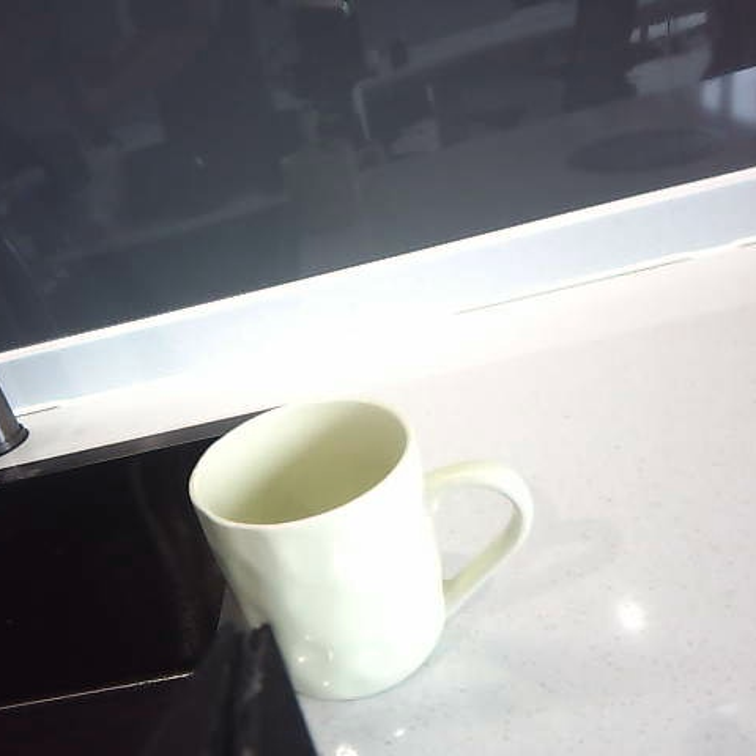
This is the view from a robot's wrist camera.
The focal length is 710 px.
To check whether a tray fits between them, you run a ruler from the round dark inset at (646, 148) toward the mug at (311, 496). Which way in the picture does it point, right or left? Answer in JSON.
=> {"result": "left"}
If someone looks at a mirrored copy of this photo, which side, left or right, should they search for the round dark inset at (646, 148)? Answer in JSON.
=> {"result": "left"}
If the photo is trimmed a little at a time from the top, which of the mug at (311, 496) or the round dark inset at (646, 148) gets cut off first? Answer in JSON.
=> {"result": "the round dark inset"}
